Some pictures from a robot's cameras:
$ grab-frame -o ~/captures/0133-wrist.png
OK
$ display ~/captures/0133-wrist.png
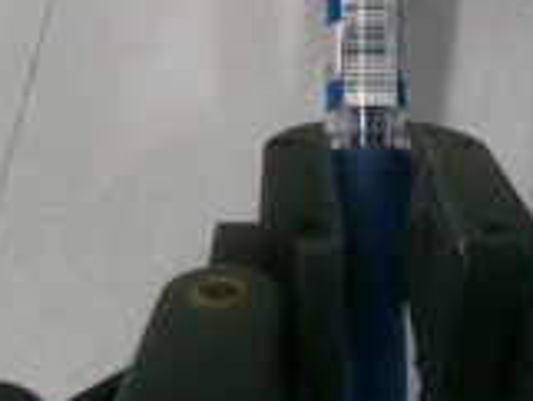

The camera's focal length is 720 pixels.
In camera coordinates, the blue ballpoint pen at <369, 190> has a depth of 95mm.
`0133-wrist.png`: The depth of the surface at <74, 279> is 143mm.
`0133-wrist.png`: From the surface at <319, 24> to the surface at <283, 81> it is 14mm.
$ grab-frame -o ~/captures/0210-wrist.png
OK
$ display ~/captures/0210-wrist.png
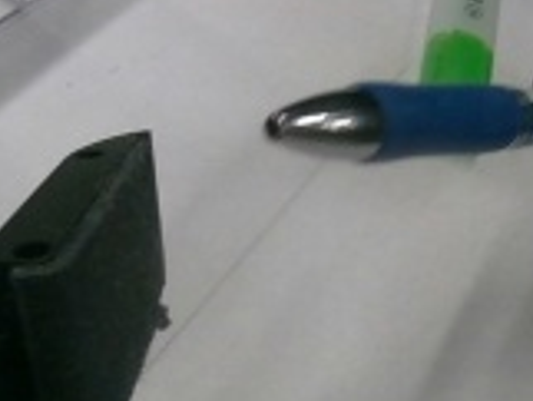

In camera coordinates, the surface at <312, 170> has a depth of 221mm.
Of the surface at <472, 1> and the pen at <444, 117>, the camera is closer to the pen at <444, 117>.
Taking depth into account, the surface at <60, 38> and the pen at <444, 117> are 155mm apart.
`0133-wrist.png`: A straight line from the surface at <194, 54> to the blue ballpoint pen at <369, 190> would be 69mm long.
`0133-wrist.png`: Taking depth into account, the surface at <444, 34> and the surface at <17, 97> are 88mm apart.
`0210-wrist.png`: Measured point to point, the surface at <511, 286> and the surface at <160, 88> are 123mm apart.
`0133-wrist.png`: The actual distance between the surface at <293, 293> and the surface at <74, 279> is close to 71mm.
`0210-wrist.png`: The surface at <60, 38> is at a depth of 230mm.
